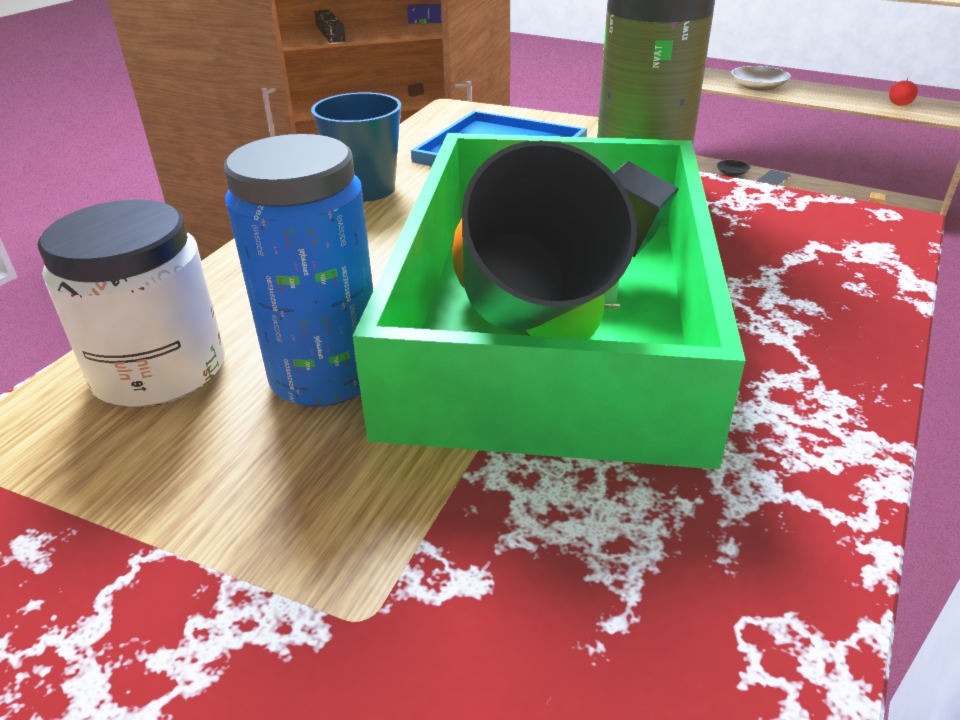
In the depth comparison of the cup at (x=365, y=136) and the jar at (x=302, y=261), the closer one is the jar.
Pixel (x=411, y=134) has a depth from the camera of 848 mm.
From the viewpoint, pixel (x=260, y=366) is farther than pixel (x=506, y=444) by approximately 74 mm.
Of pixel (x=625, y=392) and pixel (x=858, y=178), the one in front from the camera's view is pixel (x=625, y=392).
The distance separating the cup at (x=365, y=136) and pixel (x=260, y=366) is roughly 259 mm.
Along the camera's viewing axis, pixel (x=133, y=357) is 444 mm out.
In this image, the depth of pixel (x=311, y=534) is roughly 389 mm.
